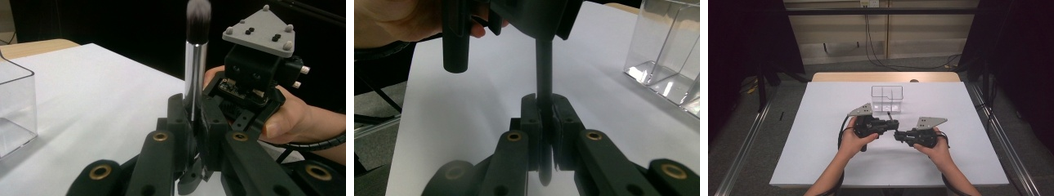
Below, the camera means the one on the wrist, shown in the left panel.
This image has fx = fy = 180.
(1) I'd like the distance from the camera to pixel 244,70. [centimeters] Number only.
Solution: 14.7
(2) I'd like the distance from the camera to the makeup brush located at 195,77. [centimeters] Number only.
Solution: 8.4
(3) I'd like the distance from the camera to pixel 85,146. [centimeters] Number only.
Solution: 22.3
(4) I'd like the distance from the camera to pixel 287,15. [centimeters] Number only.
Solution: 84.3
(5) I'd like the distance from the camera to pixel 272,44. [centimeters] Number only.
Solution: 12.4
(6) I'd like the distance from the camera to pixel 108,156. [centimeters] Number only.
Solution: 22.2
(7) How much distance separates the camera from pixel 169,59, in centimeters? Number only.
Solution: 105.6
